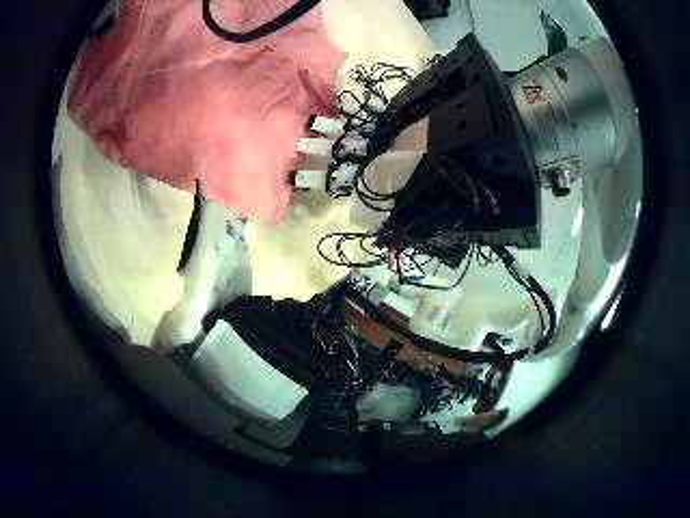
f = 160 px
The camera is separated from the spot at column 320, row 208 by 11 inches.
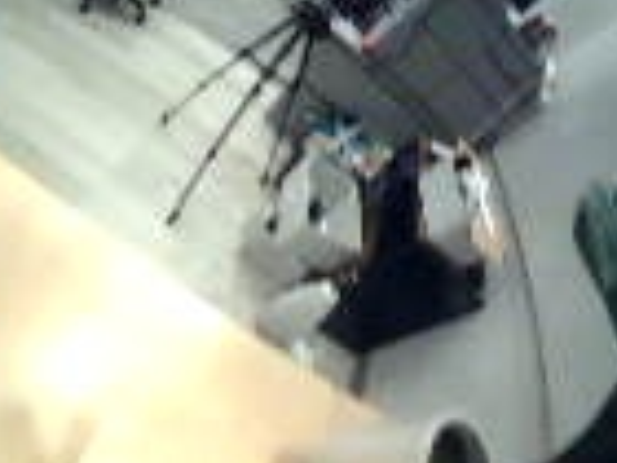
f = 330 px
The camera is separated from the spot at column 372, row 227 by 53 inches.
